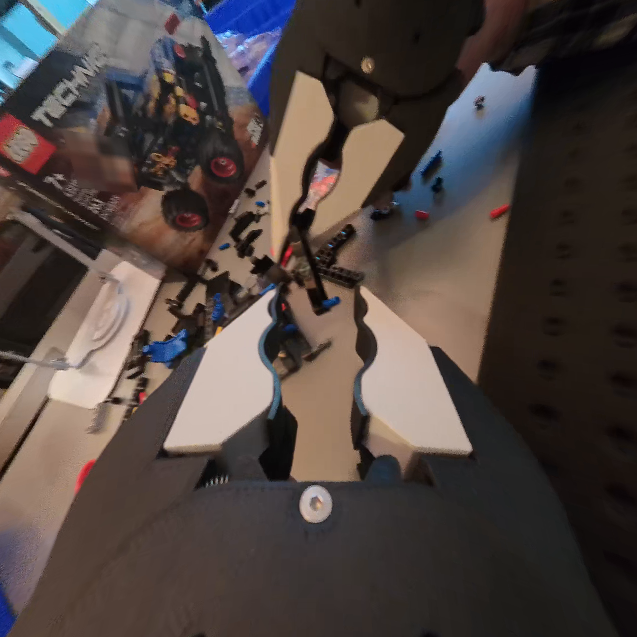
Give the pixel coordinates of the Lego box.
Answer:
(138, 138)

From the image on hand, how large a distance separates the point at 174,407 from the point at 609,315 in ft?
0.584

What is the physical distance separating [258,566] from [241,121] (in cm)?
43.9

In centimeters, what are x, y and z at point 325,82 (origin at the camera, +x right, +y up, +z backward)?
(0.4, 12.3, -14.0)

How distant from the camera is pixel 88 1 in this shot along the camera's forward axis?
13.383 feet

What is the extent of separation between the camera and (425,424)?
6.8 cm

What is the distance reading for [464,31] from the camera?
0.382 feet

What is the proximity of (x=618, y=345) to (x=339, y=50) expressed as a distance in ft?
0.600

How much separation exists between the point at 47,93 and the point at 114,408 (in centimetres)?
29.3

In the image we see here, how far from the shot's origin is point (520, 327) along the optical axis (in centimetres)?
13.6

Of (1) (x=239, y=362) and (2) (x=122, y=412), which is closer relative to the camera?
(1) (x=239, y=362)

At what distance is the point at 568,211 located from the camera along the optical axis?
14.6 cm

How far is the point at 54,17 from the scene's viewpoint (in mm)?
3979

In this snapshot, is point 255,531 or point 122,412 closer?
point 255,531

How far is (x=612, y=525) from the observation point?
9.6 centimetres

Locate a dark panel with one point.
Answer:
[568, 310]

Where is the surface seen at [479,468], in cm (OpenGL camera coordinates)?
(3.5, -3.3, -5.8)

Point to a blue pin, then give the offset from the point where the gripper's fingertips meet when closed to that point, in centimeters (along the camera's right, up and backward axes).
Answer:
(329,302), offset (0.6, -0.6, -1.2)

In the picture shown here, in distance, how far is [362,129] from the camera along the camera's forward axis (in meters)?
0.141

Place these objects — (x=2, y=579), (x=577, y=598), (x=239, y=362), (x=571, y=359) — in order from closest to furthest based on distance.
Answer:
1. (x=577, y=598)
2. (x=239, y=362)
3. (x=571, y=359)
4. (x=2, y=579)
